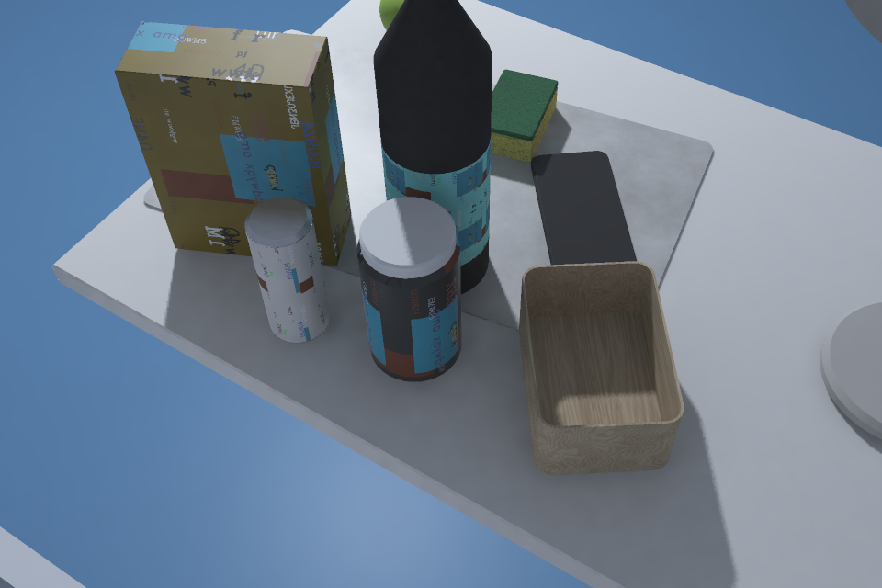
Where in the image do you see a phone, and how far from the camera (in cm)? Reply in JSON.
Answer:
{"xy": [581, 209], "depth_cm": 97.0}

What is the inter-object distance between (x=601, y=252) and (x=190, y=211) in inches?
14.57

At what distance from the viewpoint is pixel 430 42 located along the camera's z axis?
0.721m

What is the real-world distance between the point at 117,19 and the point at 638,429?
2343 mm

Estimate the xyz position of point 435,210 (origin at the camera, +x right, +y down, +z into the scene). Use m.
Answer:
(-0.004, -0.063, 0.782)

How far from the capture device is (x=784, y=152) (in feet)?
3.363

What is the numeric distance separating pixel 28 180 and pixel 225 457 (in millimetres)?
906

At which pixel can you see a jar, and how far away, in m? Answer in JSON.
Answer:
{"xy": [411, 288], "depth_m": 0.761}

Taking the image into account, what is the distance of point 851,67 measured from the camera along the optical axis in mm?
2521

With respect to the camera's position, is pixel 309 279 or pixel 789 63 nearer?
pixel 309 279

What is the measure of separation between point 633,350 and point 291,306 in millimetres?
289

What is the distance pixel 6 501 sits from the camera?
184.2 cm

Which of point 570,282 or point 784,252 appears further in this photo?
point 784,252

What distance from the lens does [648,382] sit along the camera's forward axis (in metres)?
0.853

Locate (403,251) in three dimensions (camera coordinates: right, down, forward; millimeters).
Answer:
(-27, -31, 757)

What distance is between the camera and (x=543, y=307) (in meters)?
0.889

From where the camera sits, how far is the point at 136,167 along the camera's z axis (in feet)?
7.756

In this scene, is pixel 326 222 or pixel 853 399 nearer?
pixel 853 399

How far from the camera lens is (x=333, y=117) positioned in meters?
0.866
